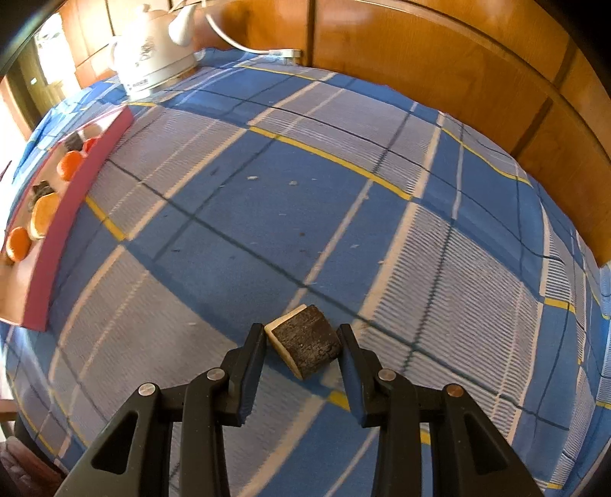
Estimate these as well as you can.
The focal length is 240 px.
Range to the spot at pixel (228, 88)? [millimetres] 238 millimetres
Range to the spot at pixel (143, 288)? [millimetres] 131 millimetres
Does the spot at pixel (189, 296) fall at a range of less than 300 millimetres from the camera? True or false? true
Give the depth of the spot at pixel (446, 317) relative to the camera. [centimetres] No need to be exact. 13 centimetres
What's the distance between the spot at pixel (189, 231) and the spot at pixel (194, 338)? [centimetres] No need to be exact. 7 centimetres
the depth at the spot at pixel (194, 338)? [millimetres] 122 millimetres
